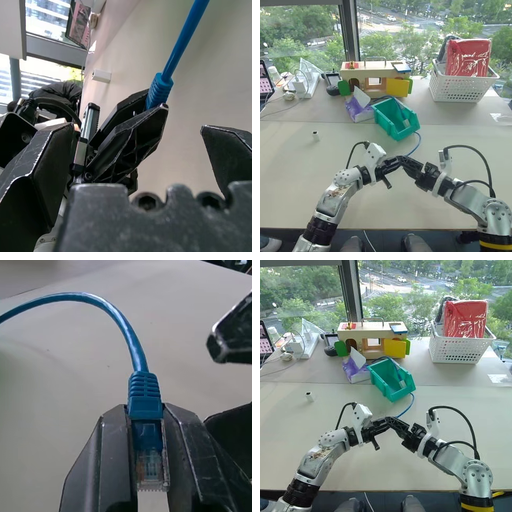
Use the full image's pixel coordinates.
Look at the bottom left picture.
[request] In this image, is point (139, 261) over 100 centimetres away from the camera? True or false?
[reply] false
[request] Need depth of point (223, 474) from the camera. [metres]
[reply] 0.066 metres
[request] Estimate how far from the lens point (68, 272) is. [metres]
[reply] 0.403 metres
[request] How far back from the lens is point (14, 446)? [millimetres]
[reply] 164 millimetres
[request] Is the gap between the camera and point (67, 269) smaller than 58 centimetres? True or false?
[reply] true
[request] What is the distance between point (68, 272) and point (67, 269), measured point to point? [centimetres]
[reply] 1.4 centimetres
